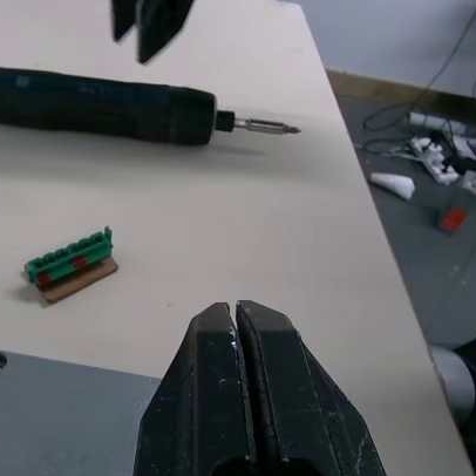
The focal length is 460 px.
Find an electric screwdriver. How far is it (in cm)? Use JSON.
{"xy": [9, 96], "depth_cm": 29.1}
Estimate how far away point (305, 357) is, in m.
0.07
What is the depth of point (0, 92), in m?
0.29
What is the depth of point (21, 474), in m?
0.12
